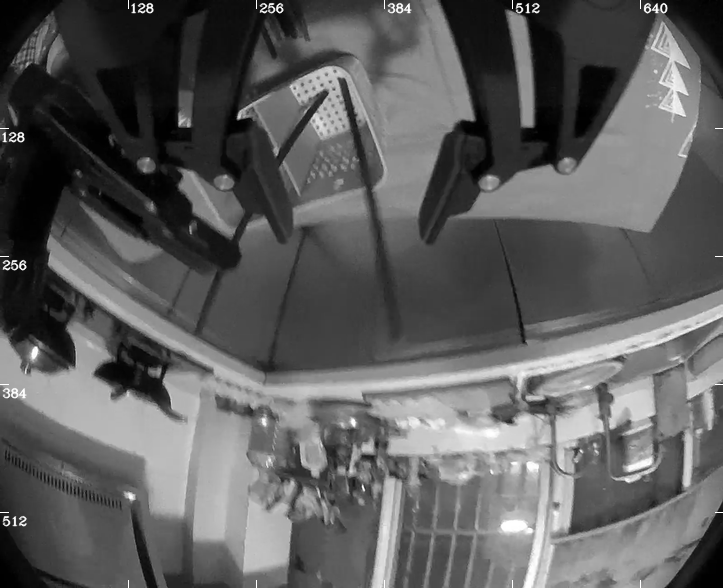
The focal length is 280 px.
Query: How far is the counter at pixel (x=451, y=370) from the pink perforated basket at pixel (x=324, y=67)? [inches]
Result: around 22.4 inches
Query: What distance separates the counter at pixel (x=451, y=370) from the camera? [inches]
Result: around 22.1 inches
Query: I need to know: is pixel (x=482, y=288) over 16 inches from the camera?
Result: yep
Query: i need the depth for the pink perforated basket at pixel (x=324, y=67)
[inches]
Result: around 5.0 inches
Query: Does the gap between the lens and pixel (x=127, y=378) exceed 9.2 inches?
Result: yep
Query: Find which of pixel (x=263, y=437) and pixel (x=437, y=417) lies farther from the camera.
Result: pixel (x=263, y=437)
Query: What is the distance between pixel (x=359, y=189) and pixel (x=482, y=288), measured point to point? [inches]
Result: around 20.5 inches
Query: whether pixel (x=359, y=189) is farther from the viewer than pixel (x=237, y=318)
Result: nope
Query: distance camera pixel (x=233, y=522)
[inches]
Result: around 34.0 inches
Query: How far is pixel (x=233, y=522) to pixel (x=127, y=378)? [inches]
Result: around 32.6 inches
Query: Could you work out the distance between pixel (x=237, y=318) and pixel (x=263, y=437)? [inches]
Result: around 19.7 inches
